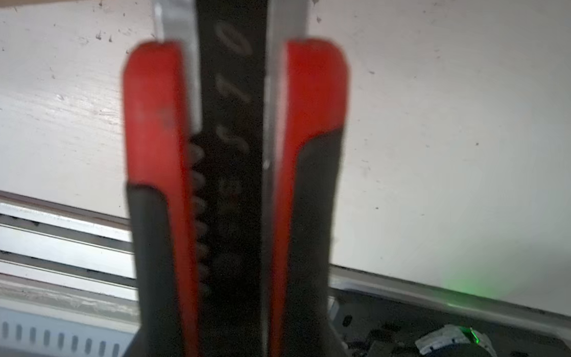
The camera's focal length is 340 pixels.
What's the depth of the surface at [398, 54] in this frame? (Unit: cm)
About 20.9 centimeters.
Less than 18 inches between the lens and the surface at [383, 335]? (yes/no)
Yes.
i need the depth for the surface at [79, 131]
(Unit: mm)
About 202 millimeters.
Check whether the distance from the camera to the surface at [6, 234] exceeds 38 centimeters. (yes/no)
No.
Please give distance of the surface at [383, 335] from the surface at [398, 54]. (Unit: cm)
About 20.1 centimeters.
